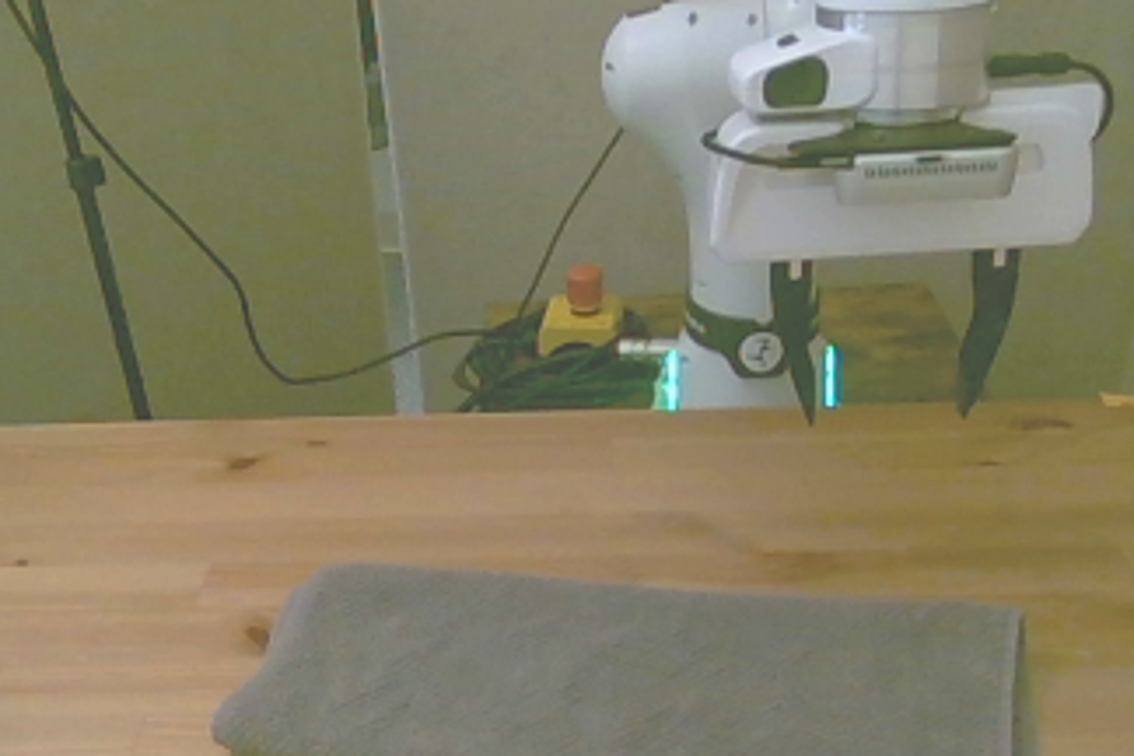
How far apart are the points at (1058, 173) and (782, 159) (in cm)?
14.1
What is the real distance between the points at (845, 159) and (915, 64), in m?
0.063
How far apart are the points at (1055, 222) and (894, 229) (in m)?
0.083
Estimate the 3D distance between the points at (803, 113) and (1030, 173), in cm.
12.6
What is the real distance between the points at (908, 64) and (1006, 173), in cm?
8.9
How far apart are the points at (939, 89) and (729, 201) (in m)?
0.114
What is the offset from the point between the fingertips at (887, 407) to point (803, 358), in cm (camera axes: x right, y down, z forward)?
-5.2, -2.5, -2.5
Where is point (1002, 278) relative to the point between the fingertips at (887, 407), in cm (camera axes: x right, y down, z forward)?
5.0, -6.5, -4.8
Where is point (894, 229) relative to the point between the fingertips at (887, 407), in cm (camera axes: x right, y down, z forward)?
-1.3, -8.8, -6.6
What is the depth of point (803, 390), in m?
0.767
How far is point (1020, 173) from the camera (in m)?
0.702
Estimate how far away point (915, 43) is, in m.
0.649
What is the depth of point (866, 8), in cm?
65.1
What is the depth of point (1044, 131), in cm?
69.2
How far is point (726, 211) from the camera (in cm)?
71.0
